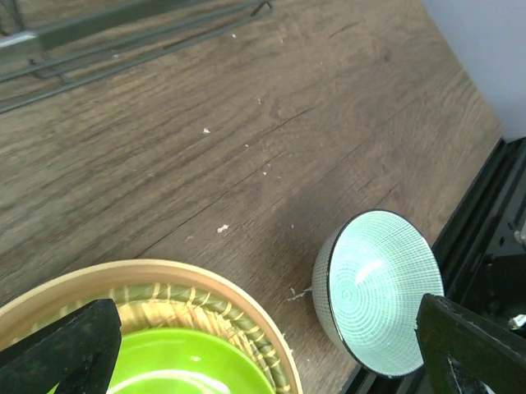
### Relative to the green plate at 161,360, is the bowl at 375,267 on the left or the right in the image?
right

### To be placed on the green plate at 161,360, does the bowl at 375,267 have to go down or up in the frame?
down

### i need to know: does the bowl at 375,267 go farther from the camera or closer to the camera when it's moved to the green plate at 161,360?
closer

